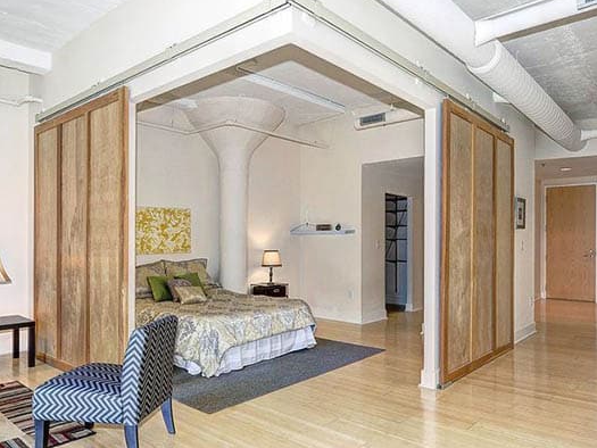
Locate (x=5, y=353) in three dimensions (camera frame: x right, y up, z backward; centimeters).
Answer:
(-333, -146, -553)

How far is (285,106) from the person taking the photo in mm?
6907

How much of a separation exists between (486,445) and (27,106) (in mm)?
5750

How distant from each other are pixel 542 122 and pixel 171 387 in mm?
5006

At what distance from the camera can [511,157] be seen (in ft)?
19.7

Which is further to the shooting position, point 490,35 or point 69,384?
point 490,35

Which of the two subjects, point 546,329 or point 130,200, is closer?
point 130,200

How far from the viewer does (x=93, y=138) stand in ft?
14.6

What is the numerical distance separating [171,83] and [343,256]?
15.3 ft

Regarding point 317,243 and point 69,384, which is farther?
point 317,243

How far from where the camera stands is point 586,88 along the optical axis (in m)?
5.90

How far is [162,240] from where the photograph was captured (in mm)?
6691

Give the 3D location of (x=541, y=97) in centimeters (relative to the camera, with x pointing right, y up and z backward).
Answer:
(261, 136, -514)

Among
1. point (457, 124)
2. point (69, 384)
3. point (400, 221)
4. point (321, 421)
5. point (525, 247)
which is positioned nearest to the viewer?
point (69, 384)

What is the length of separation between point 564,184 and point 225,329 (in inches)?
340

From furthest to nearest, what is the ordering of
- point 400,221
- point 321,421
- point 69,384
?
1. point 400,221
2. point 321,421
3. point 69,384

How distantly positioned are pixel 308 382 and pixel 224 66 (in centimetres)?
290

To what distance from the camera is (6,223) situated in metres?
5.52

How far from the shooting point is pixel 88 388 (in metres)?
2.97

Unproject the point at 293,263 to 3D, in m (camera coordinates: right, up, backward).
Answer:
(-0.08, -0.66, -8.25)

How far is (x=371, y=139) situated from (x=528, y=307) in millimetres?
3339

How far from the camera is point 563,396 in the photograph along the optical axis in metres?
4.15

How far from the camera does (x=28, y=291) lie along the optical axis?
567cm
